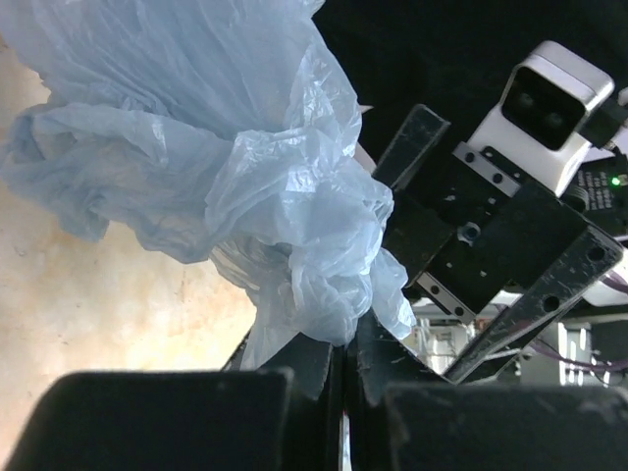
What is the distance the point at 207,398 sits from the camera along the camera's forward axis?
0.107ft

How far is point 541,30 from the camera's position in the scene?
0.36 meters

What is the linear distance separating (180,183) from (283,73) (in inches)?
1.72

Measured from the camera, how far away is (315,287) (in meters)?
0.11

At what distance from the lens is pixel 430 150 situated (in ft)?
0.78

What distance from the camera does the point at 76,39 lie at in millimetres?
128

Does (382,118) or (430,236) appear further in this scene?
(382,118)

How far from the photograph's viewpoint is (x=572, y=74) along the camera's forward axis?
0.20 meters

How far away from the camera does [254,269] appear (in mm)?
126

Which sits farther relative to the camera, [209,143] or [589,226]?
[589,226]

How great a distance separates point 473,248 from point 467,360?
0.07 meters

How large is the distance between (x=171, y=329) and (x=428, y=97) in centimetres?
30.5

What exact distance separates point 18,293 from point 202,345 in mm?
166

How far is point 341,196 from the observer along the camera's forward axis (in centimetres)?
11.7

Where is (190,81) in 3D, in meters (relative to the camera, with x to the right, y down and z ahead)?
(-0.036, -0.045, 0.126)

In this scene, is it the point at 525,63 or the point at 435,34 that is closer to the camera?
the point at 525,63

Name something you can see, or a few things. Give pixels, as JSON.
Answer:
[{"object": "bag", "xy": [218, 167]}]

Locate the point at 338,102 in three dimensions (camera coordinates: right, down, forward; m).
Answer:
(0.008, -0.041, 0.130)
